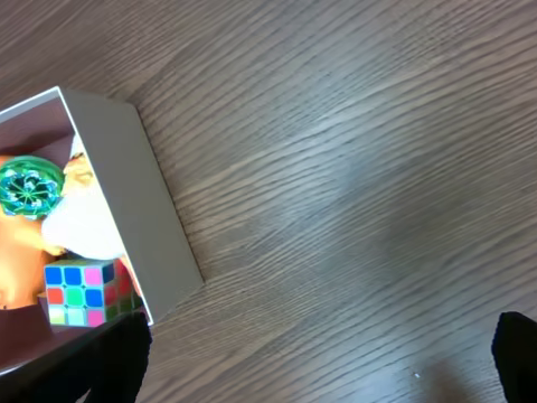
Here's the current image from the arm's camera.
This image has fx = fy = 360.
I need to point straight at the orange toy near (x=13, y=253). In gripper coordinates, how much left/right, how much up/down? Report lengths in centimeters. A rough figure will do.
left 27, down 10
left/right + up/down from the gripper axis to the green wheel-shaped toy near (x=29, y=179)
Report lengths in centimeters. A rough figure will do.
left 24, down 4
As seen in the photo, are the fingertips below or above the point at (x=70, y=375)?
above
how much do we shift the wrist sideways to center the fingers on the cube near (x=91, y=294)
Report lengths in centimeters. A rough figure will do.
left 20
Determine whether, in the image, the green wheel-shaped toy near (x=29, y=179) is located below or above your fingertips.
above
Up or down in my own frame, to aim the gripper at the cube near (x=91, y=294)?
down
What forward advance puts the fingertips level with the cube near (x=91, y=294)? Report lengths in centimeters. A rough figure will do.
18
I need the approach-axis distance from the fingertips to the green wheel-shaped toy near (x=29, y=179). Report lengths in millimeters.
211
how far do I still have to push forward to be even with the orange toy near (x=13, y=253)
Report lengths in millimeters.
195
